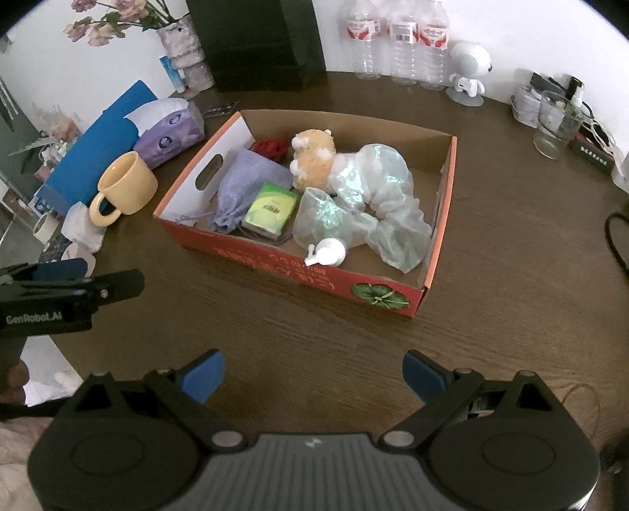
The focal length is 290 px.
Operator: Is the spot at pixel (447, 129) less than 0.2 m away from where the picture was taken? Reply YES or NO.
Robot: NO
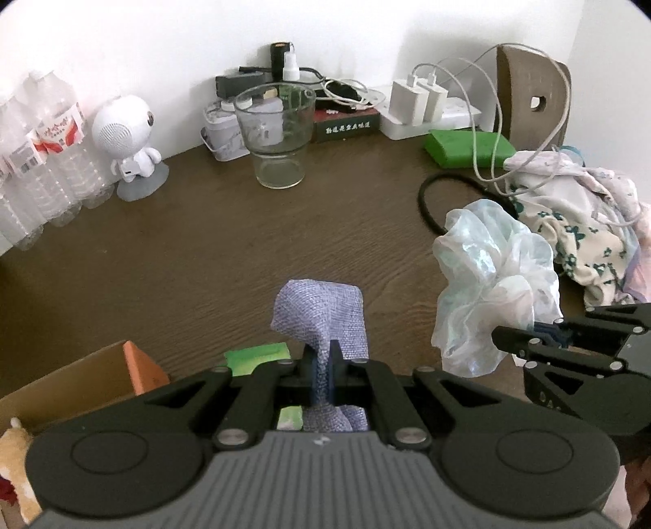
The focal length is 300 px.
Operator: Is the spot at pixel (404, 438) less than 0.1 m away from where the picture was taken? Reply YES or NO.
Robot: YES
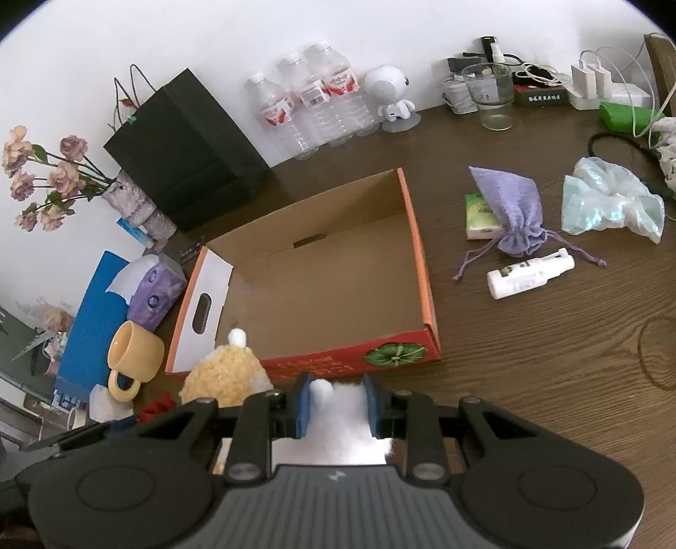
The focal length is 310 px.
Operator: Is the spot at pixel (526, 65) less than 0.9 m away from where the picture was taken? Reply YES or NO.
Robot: YES
